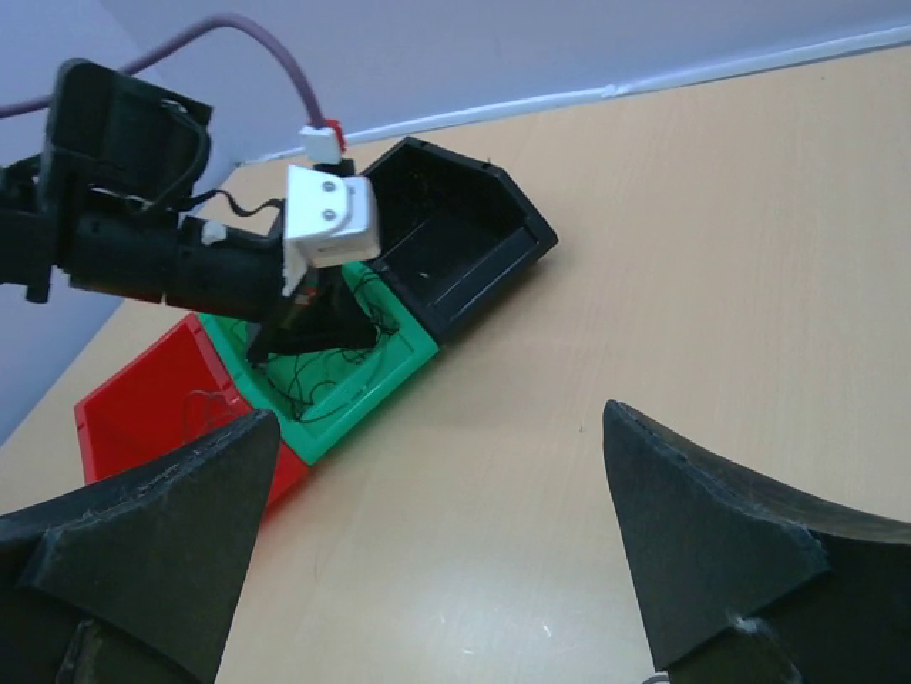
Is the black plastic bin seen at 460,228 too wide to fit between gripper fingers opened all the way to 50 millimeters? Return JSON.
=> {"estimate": true}
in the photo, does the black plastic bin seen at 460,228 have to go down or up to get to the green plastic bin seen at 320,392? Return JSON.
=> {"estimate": "down"}
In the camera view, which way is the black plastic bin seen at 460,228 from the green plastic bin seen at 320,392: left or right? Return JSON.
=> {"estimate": "right"}
